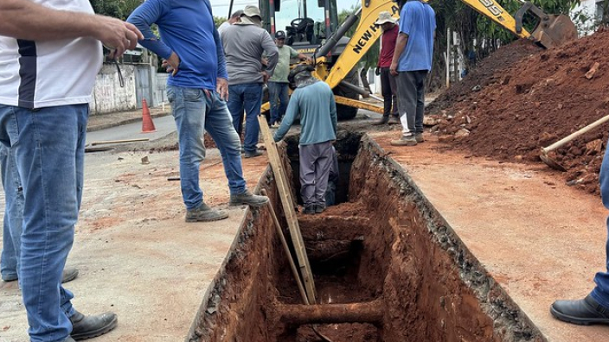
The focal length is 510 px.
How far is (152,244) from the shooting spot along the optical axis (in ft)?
12.2

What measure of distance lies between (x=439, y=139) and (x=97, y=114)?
16.9m

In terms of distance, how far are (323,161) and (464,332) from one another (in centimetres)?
424

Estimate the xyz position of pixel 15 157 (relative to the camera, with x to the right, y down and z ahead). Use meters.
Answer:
(-1.09, -0.05, 1.91)

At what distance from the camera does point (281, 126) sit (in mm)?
6496

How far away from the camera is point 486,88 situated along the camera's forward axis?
10014 mm

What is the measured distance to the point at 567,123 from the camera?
6095mm

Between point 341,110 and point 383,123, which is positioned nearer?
point 383,123

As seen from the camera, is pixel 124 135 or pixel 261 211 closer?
pixel 261 211

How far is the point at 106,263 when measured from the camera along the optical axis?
11.2 feet

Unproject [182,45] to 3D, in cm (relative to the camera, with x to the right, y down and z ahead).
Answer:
(-92, -95, 387)

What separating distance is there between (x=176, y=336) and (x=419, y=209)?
2744 millimetres

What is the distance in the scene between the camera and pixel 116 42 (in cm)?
199

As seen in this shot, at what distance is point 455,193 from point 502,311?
203 centimetres

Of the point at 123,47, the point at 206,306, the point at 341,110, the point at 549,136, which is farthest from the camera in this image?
the point at 341,110

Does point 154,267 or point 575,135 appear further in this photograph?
point 575,135

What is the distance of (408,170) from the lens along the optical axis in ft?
18.2

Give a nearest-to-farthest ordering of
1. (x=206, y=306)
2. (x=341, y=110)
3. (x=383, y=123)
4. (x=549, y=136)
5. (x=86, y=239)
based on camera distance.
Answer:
(x=206, y=306) → (x=86, y=239) → (x=549, y=136) → (x=383, y=123) → (x=341, y=110)

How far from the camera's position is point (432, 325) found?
3736 millimetres

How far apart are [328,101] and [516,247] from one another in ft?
12.8

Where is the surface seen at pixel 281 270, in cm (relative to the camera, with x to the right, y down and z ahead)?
(-27, 118, 601)

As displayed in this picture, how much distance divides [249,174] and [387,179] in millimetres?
1654

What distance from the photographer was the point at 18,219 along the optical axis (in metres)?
2.70
